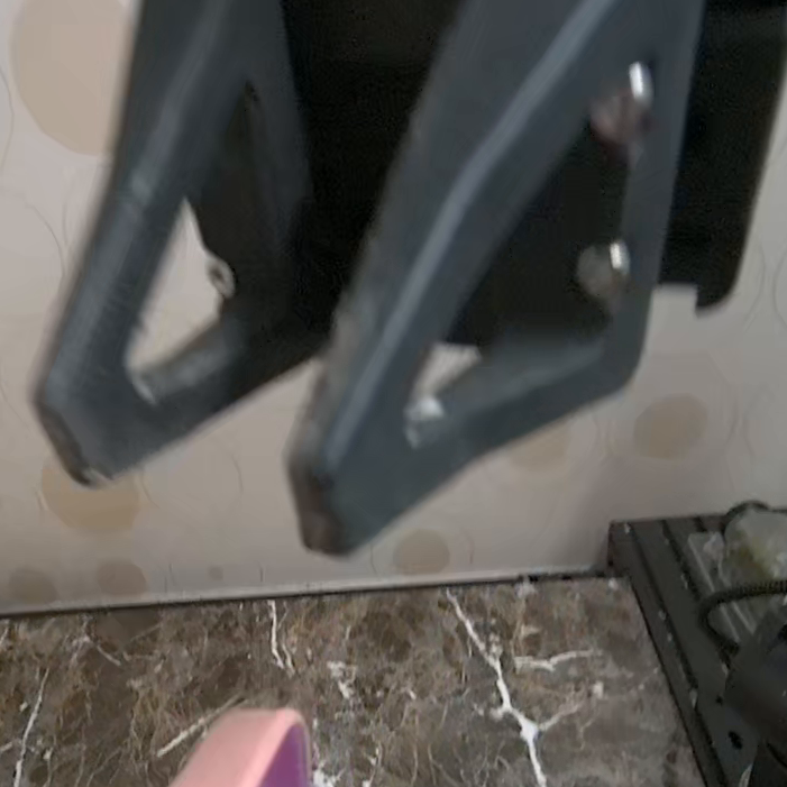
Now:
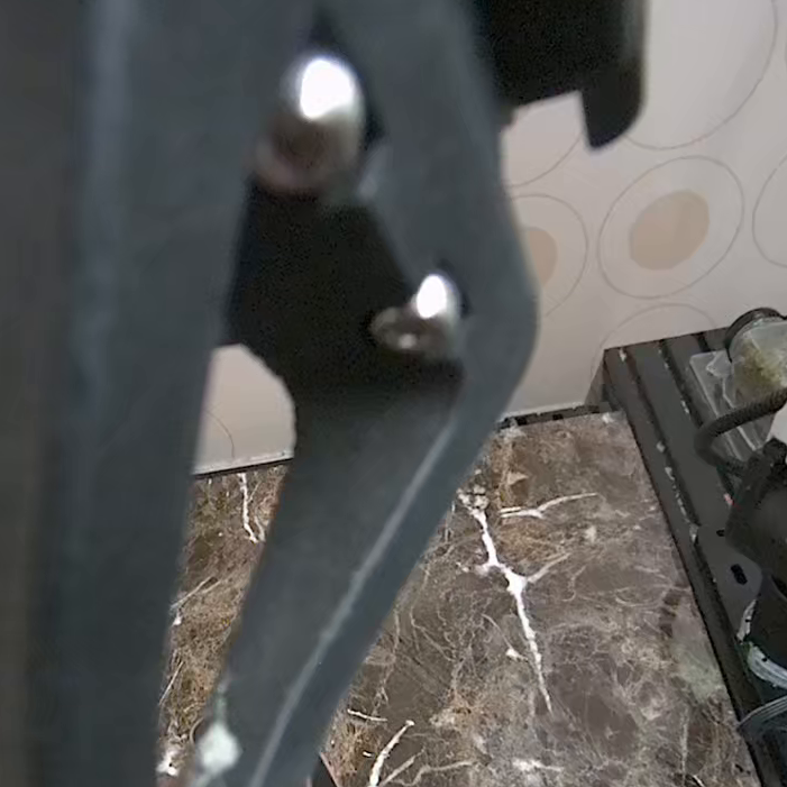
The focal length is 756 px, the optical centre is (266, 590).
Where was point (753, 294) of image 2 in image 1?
[744, 488]
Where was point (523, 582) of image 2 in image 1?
[535, 728]
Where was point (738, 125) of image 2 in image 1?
[732, 346]
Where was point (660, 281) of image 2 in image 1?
[663, 467]
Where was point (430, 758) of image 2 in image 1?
out of view
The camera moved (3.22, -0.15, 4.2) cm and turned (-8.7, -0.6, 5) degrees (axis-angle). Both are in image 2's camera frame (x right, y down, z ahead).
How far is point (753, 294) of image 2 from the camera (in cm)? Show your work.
In image 1: (744, 488)
Lens distortion: small, but non-square pixels can throw off triangulation
Estimated depth ≈ 62.0 cm
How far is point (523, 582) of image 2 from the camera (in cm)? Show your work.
In image 1: (535, 728)
Lens distortion: small, but non-square pixels can throw off triangulation
Estimated depth ≈ 53.3 cm
